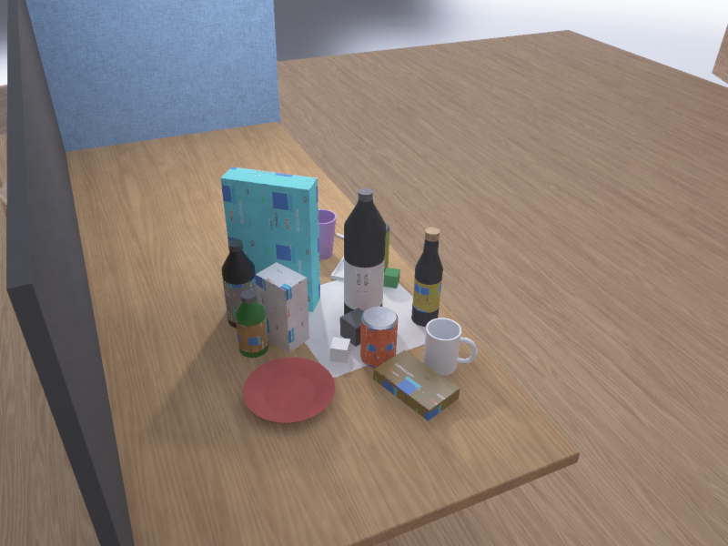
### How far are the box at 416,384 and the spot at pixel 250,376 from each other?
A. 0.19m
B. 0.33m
B

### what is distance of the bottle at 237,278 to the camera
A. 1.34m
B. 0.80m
A

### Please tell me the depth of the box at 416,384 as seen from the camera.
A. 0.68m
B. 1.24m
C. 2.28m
B

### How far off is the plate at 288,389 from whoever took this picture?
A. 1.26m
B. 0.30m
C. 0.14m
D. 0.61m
A

